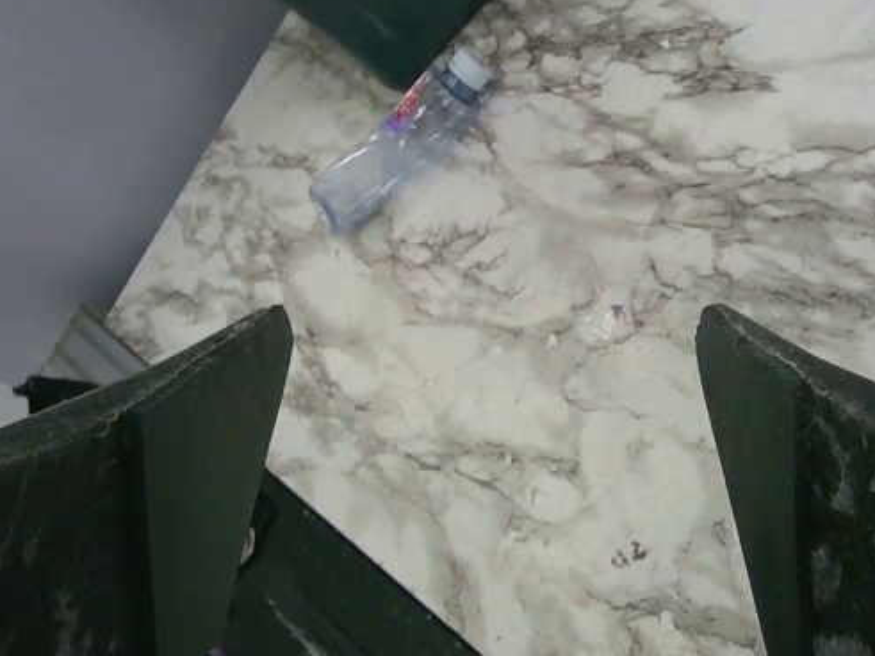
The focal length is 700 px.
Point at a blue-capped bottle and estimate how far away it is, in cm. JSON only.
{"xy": [437, 111], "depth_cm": 54.2}
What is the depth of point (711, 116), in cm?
45.1
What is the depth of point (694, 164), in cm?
44.3
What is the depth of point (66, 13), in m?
0.643
